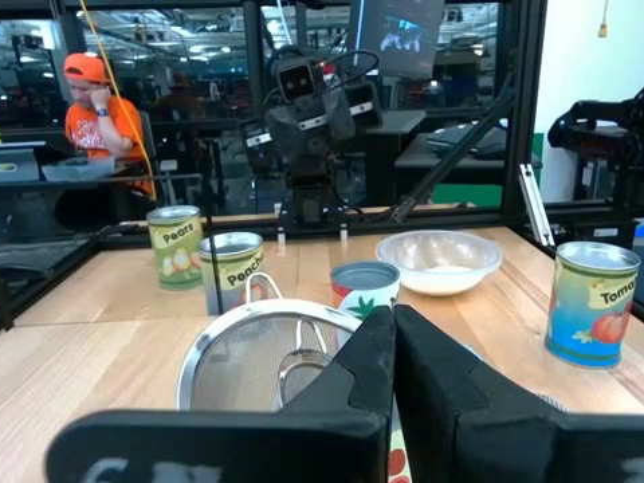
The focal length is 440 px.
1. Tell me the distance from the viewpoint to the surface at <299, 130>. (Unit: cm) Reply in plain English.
55.8 cm.
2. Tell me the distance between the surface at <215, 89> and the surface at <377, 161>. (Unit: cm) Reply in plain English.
Estimated: 266.0 cm.
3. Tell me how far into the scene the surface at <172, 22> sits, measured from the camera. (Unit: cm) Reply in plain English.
Its depth is about 332.5 cm.
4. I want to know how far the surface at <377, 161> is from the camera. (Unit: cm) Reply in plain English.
I'd say 115.2 cm.
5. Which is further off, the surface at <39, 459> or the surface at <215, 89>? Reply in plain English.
The surface at <215, 89> is the more distant one.
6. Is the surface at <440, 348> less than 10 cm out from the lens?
yes
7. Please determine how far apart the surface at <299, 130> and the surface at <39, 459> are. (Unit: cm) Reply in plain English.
Estimated: 41.9 cm.
